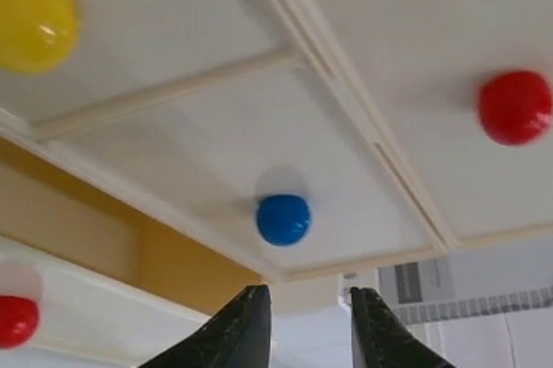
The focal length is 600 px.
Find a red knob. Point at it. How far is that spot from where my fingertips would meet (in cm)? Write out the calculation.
Where the fingertips would meet: pixel (306, 298), depth ~ 14.9 cm
Red knob: pixel (5, 319), depth ~ 18.1 cm
Ahead = object depth - fingertip depth = 18.1 - 14.9 = 3.2 cm
Right of the fingertips ~ -9.3 cm
Down from the fingertips ~ 1.0 cm
Distance = sqrt(ahead**2 + right**2 + down**2) = sqrt(3.2**2 + (-9.3)**2 + 1.0**2) = 9.9 cm
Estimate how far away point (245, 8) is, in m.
0.115
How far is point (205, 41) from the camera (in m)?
0.123
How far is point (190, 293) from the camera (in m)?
0.276
